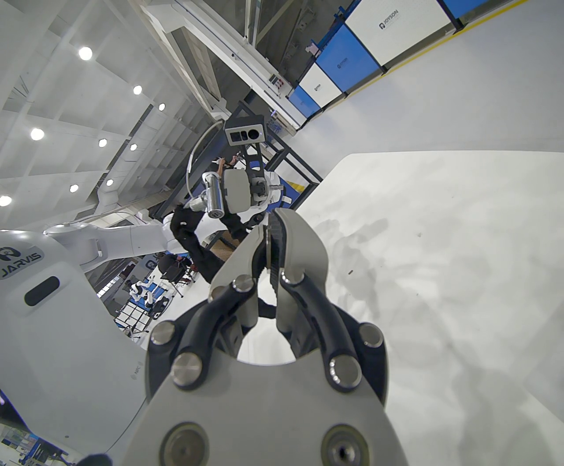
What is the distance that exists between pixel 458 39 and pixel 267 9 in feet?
15.312

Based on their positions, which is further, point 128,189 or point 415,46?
point 128,189

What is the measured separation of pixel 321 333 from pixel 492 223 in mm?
337

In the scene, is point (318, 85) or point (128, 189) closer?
point (318, 85)

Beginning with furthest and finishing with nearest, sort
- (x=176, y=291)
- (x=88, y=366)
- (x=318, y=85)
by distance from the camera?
(x=176, y=291) > (x=318, y=85) > (x=88, y=366)

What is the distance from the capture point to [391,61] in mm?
3334

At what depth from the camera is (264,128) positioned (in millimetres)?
330

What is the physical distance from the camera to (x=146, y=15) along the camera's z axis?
3.435 metres

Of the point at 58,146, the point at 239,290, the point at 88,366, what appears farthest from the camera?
the point at 58,146

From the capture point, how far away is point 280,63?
235.65 inches

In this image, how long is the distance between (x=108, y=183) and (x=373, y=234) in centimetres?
752.7

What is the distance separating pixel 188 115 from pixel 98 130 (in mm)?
2987

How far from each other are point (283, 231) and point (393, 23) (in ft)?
14.391

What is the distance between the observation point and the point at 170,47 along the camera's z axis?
415.1 centimetres

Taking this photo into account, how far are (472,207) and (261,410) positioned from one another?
391 mm

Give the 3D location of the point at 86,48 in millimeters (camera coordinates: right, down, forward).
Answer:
(-2943, -2800, 3008)

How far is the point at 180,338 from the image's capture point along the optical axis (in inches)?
2.77

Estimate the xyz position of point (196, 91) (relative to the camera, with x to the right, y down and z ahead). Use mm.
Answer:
(-2120, -3732, 5764)

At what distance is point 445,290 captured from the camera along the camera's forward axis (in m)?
0.255

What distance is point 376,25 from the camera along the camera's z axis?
9.789 ft

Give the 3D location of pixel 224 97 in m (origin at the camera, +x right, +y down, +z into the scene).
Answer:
(-1.554, -4.104, 6.682)

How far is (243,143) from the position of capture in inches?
13.70

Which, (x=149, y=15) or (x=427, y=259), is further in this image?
(x=149, y=15)
